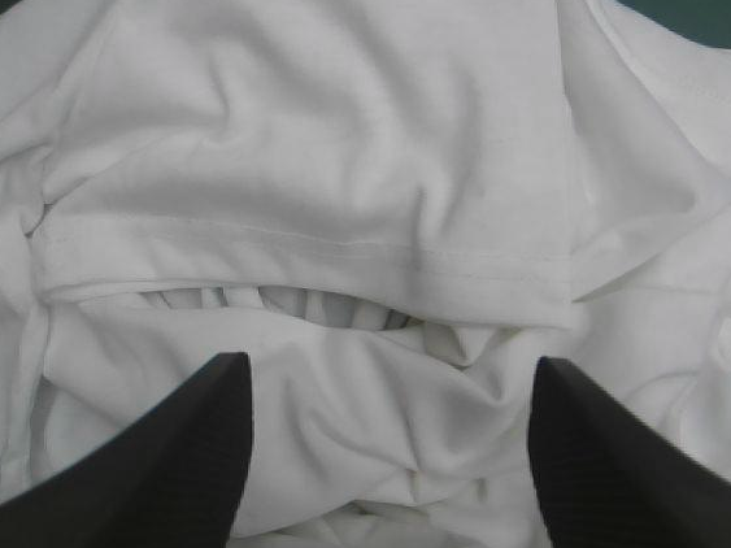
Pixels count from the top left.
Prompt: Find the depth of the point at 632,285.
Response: 9 in

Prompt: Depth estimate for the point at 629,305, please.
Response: 9 in

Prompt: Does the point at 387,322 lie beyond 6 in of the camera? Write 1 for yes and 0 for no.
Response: 1

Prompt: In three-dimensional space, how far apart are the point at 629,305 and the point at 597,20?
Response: 4 in

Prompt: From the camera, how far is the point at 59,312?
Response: 9 in

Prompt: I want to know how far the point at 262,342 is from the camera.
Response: 9 in

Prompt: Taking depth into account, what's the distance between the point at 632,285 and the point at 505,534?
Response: 4 in

